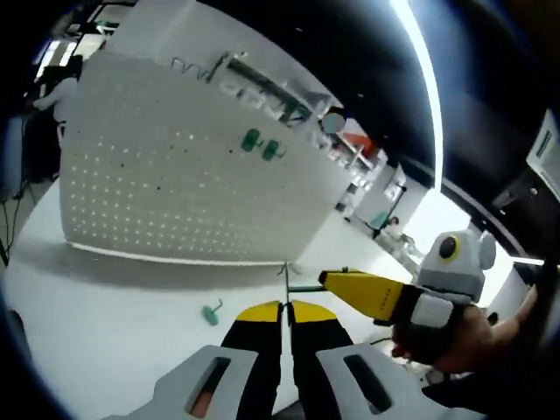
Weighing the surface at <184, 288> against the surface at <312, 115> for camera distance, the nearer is the surface at <184, 288>.
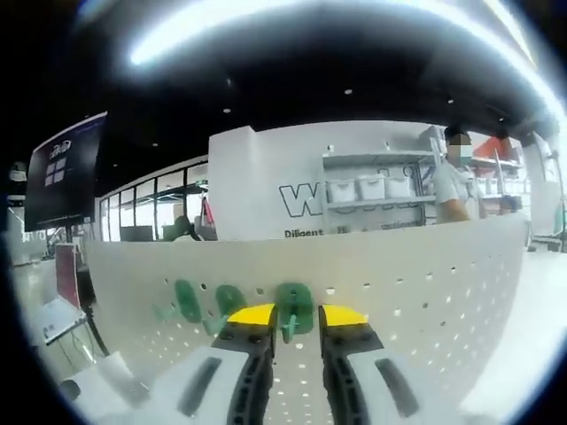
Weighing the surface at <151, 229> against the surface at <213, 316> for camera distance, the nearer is the surface at <213, 316>.
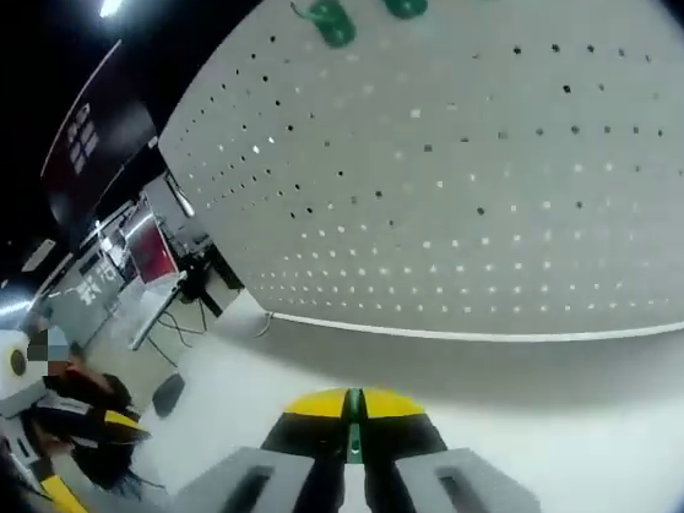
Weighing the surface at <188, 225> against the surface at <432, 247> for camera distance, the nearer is the surface at <432, 247>.
